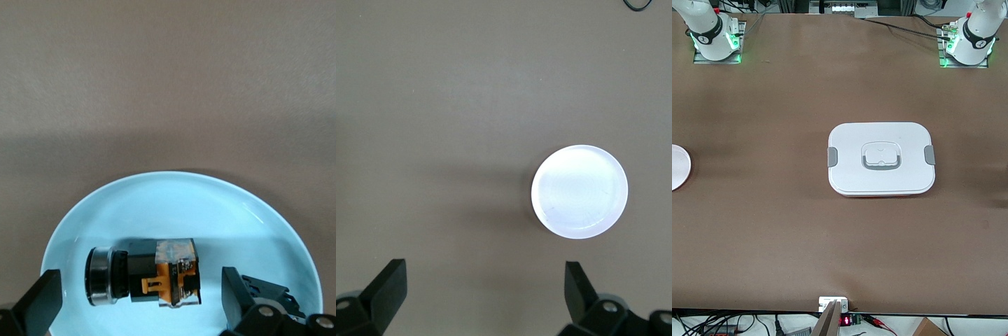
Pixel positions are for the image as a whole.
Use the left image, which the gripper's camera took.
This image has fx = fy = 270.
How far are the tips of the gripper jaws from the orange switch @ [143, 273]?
14 millimeters.
